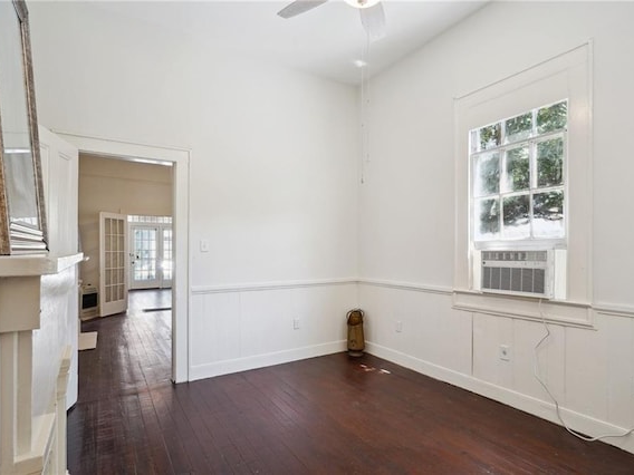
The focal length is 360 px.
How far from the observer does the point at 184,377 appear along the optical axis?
3356 mm

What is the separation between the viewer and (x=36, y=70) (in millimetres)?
2797

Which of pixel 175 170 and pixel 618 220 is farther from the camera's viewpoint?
pixel 175 170

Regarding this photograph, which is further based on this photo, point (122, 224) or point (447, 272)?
point (122, 224)

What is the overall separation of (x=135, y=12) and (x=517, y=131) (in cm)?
330

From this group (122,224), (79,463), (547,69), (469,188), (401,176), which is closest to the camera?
(79,463)

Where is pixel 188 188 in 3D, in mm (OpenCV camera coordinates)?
(-1204, -455, 3418)

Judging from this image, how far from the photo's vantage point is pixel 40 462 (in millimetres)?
721

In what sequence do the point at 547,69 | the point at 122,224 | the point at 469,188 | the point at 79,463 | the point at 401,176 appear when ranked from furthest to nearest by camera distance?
the point at 122,224
the point at 401,176
the point at 469,188
the point at 547,69
the point at 79,463

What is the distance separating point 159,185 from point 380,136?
243 inches

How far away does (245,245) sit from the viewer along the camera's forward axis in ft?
12.2

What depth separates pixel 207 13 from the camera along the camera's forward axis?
309 cm

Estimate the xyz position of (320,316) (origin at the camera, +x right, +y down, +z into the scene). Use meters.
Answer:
(0.05, 0.91, 4.18)

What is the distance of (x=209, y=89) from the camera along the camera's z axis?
3.55m

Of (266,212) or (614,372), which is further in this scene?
(266,212)

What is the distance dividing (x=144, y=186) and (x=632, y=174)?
27.6ft

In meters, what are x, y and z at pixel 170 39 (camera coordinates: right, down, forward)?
(-1.34, -1.81, 3.34)

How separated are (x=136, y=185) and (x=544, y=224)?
793cm

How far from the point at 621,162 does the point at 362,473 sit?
2.42m

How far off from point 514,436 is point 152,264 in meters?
10.2

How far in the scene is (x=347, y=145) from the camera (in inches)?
173

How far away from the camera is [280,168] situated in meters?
3.95

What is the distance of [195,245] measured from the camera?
3.46m
